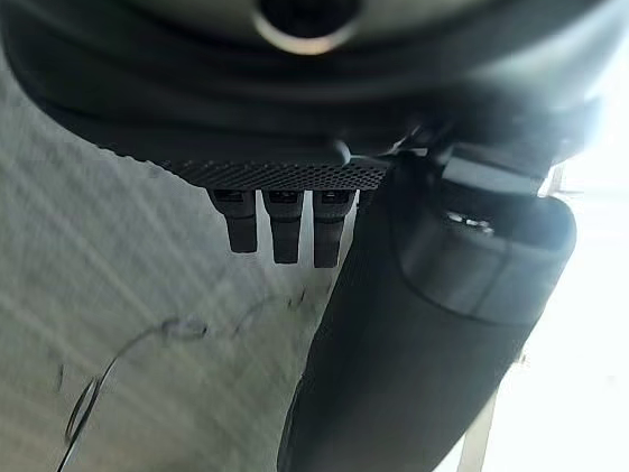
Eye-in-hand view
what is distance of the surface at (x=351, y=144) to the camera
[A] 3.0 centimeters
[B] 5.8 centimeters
[B]
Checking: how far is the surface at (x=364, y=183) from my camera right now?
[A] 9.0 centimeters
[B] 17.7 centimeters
[A]
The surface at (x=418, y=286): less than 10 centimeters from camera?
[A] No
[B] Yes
[B]
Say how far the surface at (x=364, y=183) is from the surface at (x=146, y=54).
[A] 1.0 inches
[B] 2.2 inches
[B]
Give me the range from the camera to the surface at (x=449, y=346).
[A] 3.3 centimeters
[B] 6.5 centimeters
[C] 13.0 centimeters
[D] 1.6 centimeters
[B]
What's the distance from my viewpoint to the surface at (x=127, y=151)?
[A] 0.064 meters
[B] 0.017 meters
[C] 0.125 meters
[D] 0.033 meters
[A]
